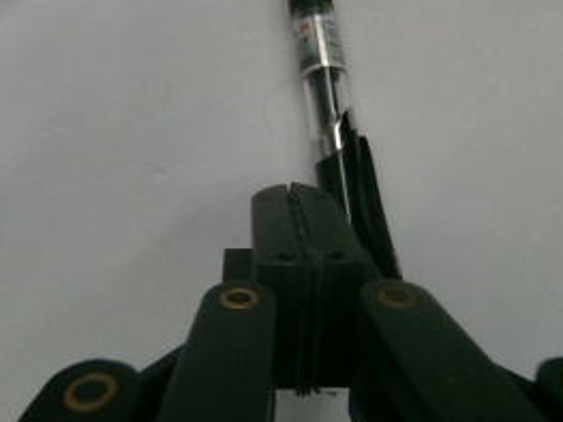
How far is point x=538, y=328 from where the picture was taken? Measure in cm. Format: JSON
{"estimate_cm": 11.4}
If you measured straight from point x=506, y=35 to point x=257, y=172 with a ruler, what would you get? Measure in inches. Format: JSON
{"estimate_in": 3.2}
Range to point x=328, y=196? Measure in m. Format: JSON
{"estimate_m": 0.095}
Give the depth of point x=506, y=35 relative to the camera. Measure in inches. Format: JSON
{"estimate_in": 5.3}
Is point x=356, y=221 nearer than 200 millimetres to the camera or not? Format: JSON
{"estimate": true}
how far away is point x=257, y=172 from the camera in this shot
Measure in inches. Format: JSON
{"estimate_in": 4.8}
